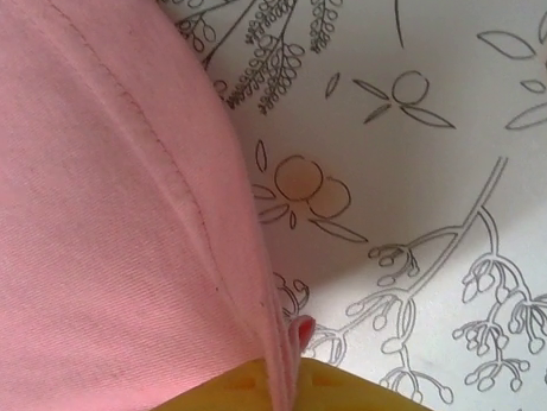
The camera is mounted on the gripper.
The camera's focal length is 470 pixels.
Need depth of point (404, 402) from the camera.
(A) 0.7 cm (B) 3.3 cm (C) 1.6 cm (D) 7.1 cm
(D)
depth from camera for point (522, 339)
(A) 7.4 cm (B) 10.4 cm
(B)
Tell me the distance from the viewpoint to point (452, 141).
(A) 21.0 cm (B) 9.1 cm (C) 6.0 cm (D) 13.9 cm
(B)
